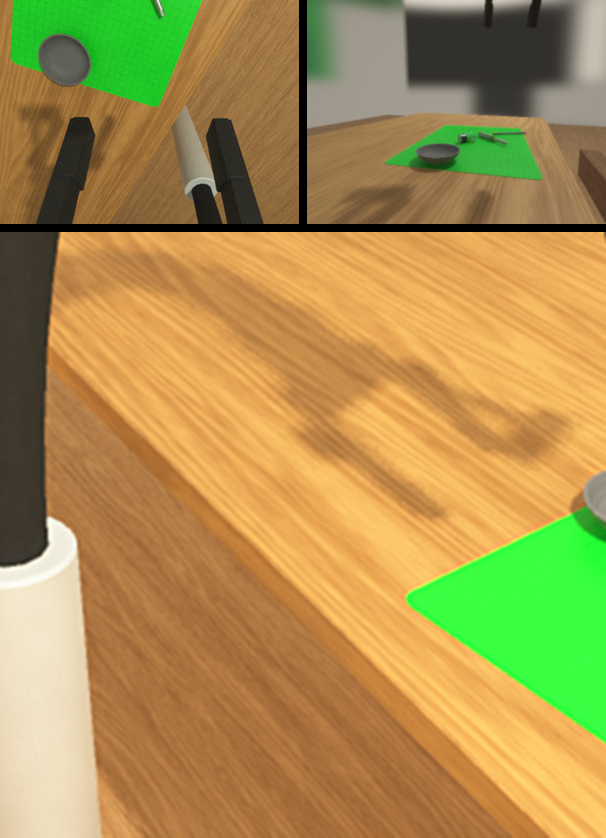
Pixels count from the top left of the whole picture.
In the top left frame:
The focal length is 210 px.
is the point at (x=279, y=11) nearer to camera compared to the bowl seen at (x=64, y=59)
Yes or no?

no

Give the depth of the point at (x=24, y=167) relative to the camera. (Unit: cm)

53.5cm

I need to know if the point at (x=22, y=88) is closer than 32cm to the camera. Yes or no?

no

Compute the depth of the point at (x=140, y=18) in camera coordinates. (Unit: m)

0.378m

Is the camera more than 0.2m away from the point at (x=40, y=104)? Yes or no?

yes

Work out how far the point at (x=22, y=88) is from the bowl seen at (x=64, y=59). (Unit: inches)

4.7in

